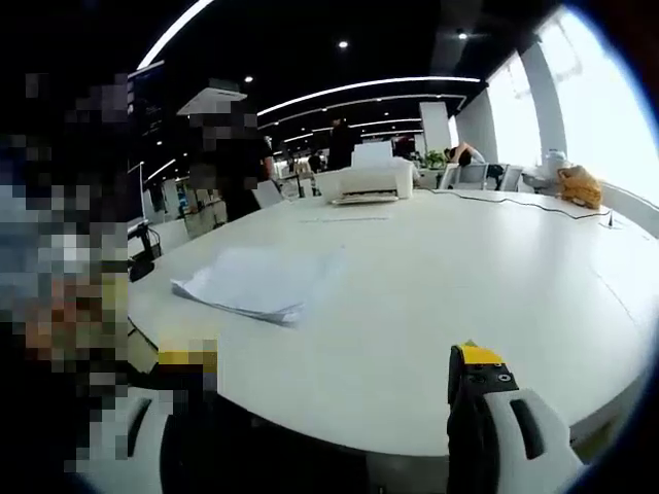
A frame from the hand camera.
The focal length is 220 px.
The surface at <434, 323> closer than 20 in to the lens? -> Yes
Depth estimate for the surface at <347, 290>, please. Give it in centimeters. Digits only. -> 28.8
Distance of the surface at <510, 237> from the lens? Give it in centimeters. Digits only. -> 35.0
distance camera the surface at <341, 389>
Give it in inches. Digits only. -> 5.8
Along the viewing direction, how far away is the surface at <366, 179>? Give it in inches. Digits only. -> 34.6
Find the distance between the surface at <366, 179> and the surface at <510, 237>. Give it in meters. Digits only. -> 0.640
